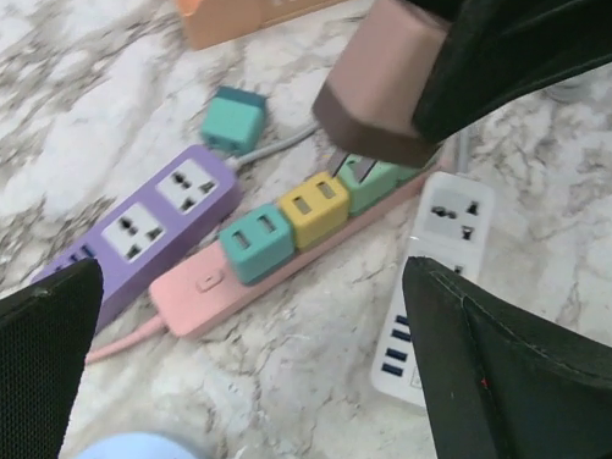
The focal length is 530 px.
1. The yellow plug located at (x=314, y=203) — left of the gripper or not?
no
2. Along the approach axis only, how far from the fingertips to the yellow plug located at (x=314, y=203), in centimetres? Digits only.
12.4
